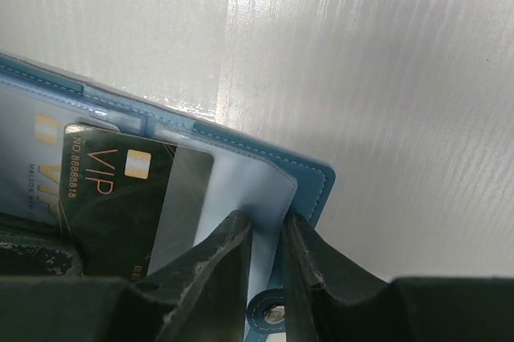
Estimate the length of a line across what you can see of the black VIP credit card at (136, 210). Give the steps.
Physical size: about 5.6 cm
Edges: (59, 194), (197, 224)
Size in the image = sqrt((197 - 59)^2 + (224 - 194)^2) = 141 px
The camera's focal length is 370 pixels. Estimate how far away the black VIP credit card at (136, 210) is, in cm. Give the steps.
Distance = focal length * physical size / size in the image = 370 * 5.6 / 141 = 14.7 cm
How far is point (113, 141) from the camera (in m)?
0.136
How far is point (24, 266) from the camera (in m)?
0.140
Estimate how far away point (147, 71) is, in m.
0.136
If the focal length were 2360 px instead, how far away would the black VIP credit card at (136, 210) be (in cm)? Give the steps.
Distance = focal length * physical size / size in the image = 2360 * 5.6 / 141 = 93.7 cm
